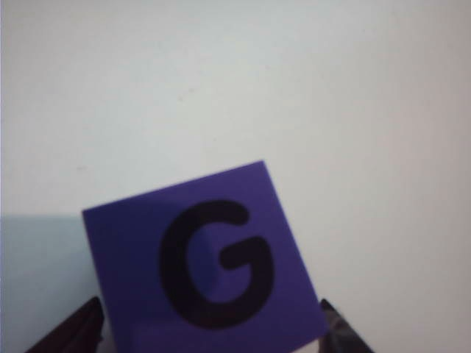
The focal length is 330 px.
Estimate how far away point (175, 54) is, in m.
0.161
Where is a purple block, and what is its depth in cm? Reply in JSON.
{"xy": [202, 271], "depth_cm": 8.2}
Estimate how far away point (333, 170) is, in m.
0.164
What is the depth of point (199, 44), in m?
0.166
